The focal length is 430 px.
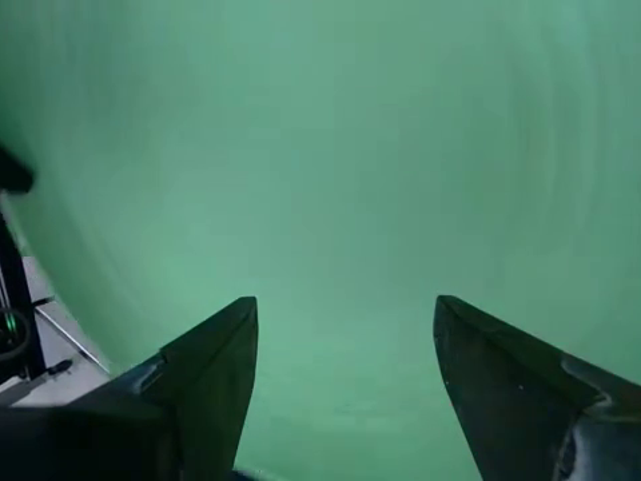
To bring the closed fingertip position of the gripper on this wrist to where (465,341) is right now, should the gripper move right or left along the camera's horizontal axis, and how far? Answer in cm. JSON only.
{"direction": "right", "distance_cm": 2.3}

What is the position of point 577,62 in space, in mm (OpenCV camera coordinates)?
(70, -49, 119)

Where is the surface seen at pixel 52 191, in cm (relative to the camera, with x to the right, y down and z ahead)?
(-12.6, -2.3, 19.8)

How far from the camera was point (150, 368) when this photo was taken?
65 millimetres

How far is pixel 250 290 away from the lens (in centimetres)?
19.2

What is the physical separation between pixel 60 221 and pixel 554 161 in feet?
0.680

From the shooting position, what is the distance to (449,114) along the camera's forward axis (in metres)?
0.138

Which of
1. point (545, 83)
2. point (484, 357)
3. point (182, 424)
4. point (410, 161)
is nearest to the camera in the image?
point (182, 424)

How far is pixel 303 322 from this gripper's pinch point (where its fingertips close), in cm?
7.4

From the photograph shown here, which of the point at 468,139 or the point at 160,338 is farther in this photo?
the point at 160,338

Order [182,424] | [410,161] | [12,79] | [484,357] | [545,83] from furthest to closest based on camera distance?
1. [12,79]
2. [410,161]
3. [545,83]
4. [484,357]
5. [182,424]

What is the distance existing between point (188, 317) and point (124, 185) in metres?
0.070

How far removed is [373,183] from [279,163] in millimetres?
40

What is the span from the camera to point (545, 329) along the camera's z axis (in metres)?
0.149

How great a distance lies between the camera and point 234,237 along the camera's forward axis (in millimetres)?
191

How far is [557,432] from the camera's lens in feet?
0.211

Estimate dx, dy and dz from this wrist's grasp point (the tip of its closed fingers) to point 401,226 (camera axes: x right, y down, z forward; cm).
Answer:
(2.2, -2.3, 4.8)

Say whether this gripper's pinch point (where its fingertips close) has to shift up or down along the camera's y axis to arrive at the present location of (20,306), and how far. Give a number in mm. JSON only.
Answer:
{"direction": "down", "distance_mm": 48}

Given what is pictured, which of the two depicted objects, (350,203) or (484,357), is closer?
(484,357)

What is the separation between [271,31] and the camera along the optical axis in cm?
15.5

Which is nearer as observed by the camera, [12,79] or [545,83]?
[545,83]

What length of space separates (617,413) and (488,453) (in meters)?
0.038

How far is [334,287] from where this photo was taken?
174mm

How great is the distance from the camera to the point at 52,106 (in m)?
0.187

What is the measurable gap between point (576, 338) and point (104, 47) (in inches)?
8.38

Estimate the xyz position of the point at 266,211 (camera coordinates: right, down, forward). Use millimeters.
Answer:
(-23, -12, 182)
